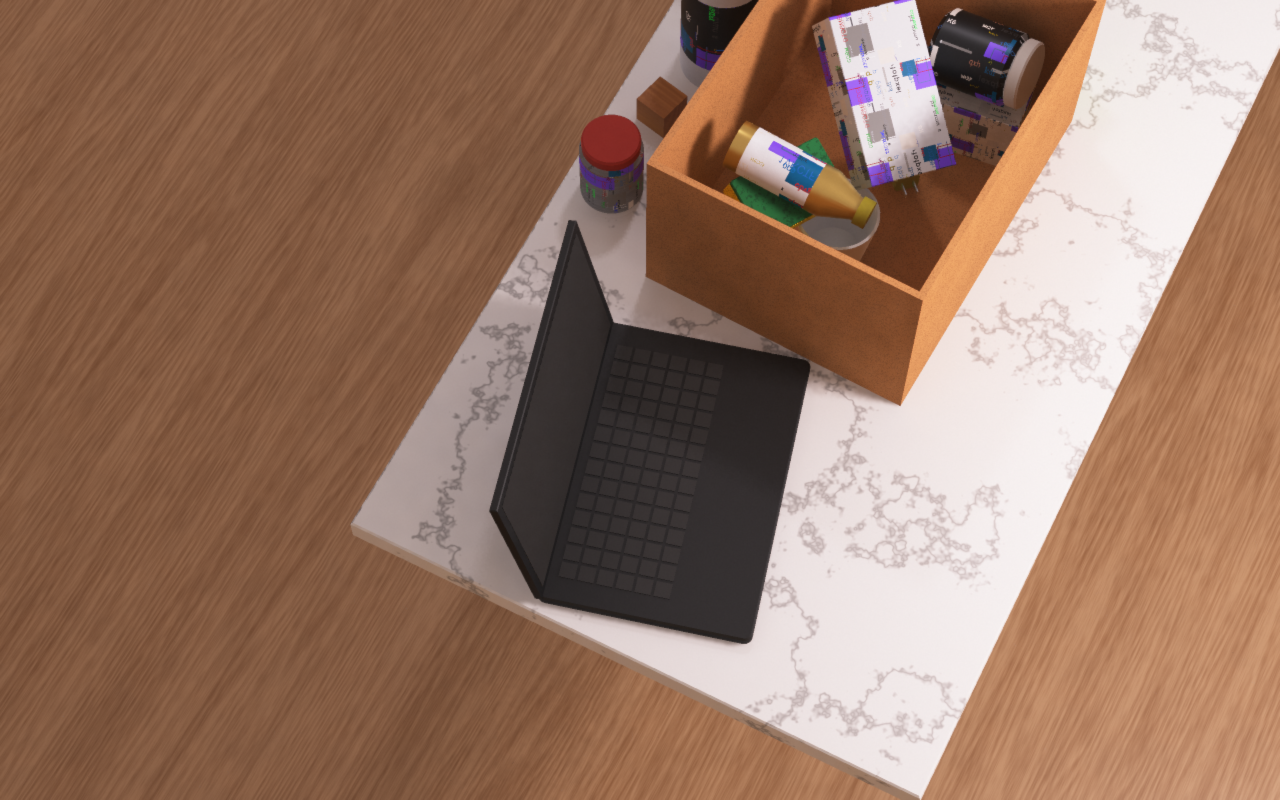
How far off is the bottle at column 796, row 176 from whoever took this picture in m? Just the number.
2.44
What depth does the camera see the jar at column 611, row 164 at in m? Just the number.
2.53
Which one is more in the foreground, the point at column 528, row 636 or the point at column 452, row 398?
point at column 452, row 398
